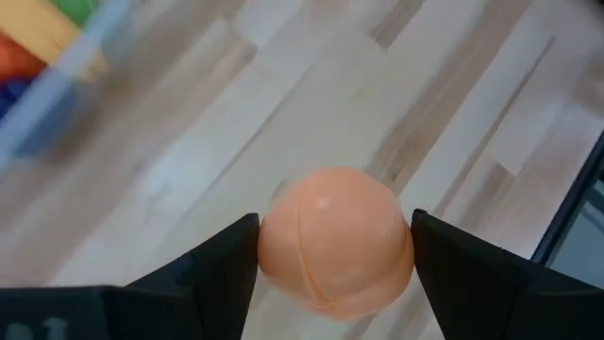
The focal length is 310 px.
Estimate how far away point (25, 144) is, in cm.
19.7
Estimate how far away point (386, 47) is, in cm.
29.1
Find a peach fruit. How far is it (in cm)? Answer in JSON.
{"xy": [336, 240], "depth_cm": 8.8}
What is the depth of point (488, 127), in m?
0.299
